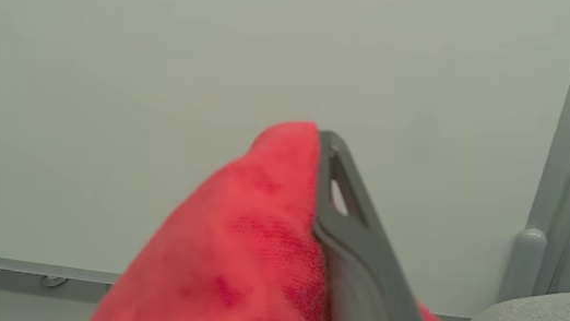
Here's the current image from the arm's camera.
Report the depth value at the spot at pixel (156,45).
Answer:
62.0 cm
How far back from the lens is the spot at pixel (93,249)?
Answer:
77.0 cm
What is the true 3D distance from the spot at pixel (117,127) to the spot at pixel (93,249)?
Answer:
20.0 cm
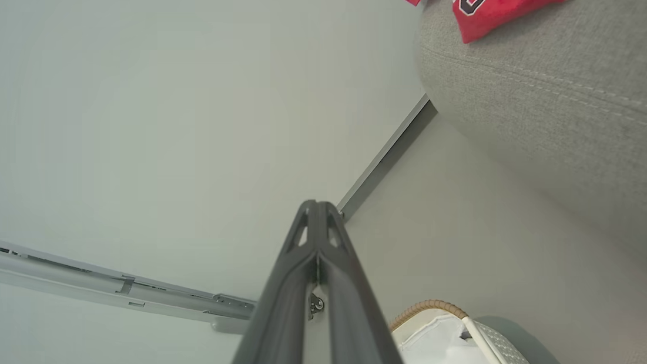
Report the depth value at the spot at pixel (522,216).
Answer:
49.0 cm
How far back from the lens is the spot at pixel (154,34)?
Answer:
50.3 cm
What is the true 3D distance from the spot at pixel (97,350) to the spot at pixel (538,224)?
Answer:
87.4 cm
